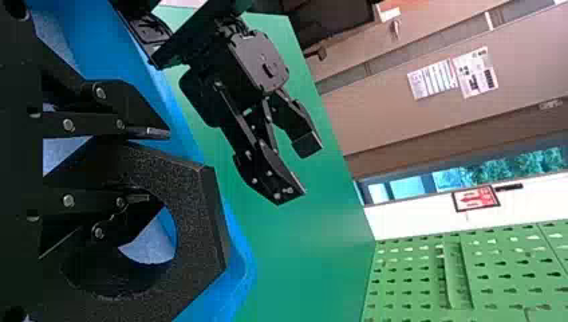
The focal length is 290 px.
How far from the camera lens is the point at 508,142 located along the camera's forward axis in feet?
6.612

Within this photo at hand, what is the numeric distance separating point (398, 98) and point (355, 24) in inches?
26.82

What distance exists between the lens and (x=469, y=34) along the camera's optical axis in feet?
6.579

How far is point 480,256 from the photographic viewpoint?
84.7 centimetres

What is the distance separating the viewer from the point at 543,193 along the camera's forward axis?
1.120m

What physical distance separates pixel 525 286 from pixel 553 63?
1780 millimetres

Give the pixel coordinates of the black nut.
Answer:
[198, 231]

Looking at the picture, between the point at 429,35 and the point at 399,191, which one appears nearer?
the point at 429,35

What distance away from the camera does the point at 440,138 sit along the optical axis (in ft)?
7.182

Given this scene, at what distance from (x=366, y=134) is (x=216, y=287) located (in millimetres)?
2244

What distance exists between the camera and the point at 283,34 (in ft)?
2.839

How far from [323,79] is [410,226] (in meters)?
1.641

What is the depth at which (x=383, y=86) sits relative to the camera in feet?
7.395

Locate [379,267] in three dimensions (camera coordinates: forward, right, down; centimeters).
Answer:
(97.8, 32.0, 35.2)

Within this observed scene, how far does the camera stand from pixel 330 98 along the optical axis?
8.079 feet

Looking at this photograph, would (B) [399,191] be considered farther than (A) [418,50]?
Yes

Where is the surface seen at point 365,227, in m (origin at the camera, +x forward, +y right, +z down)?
(1.050, 0.289, 0.231)

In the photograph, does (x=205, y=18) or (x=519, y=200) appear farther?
(x=519, y=200)
